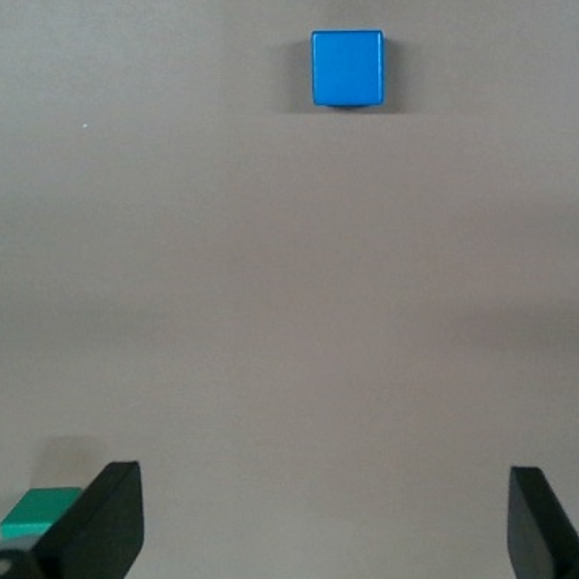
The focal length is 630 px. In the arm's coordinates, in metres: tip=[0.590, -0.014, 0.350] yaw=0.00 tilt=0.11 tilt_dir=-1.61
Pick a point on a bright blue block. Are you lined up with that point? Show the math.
Bright blue block: at (345, 57)
Where the gripper would land: (356, 230)
Error right in the picture ≈ -0.004 m
Error up in the picture ≈ 0.130 m
Picture right, in the arm's axes = (cos(yaw), sin(yaw)) = (cos(0.00), sin(0.00)) = (1.000, 0.000)
Picture up, in the arm's axes = (-sin(yaw), cos(yaw)) = (0.000, 1.000)
Move = error right × picture right + error up × picture up = -0.004 × (1.000, 0.000) + 0.130 × (0.000, 1.000) = (-0.004, 0.130) m
New position = tip + move = (0.590, -0.014) + (-0.004, 0.130) = (0.586, 0.116) m
Length of the move = √((-0.004)² + 0.130²) = 0.130 m
Lined up (within 0.02 m)? 0.130 ≥ 0.02, so no
